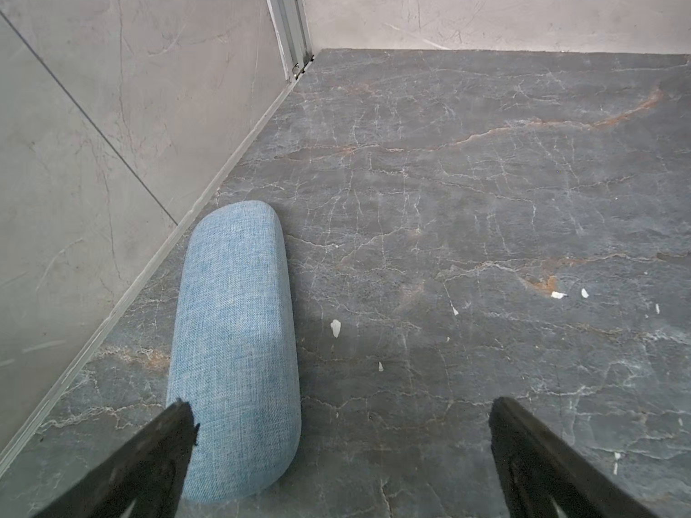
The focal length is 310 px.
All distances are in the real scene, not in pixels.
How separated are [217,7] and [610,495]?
1.379 feet

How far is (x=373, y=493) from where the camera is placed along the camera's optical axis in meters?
0.14

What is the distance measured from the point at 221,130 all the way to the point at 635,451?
0.40 metres

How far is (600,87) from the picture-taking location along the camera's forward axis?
0.895 ft

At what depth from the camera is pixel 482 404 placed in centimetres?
15.5

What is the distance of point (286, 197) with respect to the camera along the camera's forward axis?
253 mm

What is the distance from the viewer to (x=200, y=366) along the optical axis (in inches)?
5.86

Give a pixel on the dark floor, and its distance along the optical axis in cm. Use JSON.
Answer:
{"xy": [521, 223], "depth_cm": 20.8}

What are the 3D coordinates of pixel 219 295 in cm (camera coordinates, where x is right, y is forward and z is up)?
(-6.8, 16.6, -1.9)

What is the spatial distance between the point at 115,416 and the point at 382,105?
0.31m

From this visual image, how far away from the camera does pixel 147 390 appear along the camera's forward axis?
0.18 m

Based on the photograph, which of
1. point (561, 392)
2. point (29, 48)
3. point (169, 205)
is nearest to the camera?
point (561, 392)

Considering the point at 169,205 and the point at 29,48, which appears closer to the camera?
the point at 29,48

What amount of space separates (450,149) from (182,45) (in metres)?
0.27

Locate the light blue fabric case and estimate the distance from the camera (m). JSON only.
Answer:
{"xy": [235, 347], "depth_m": 0.152}

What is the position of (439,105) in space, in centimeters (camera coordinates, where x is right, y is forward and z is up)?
(9.0, 29.0, 13.8)

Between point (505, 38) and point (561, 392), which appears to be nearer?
point (561, 392)

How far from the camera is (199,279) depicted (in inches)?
6.89

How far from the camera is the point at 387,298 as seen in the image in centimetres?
19.2
